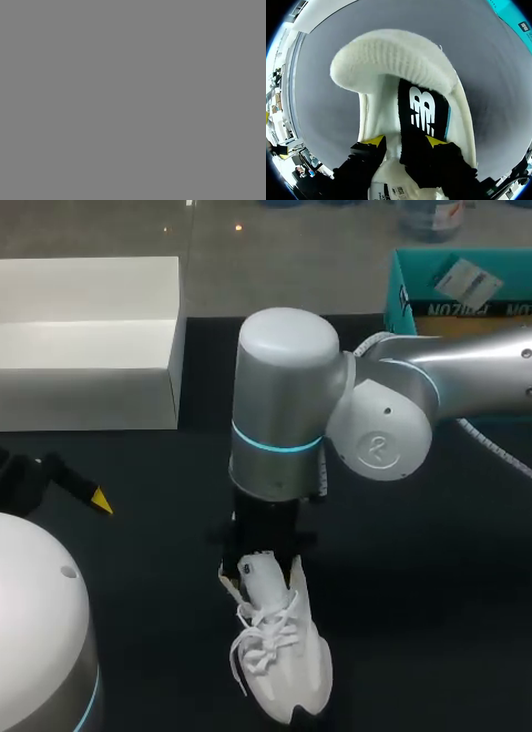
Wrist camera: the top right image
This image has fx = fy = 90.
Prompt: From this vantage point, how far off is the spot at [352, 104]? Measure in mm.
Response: Roughly 166 mm.

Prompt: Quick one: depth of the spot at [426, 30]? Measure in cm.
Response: I'd say 12.1 cm.

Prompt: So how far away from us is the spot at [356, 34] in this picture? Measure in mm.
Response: 146 mm from the camera.

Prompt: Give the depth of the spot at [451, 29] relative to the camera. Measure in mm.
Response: 110 mm from the camera.

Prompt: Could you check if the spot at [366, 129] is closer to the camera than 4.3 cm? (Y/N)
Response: N

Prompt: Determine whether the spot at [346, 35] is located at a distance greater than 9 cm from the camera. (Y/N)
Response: Y

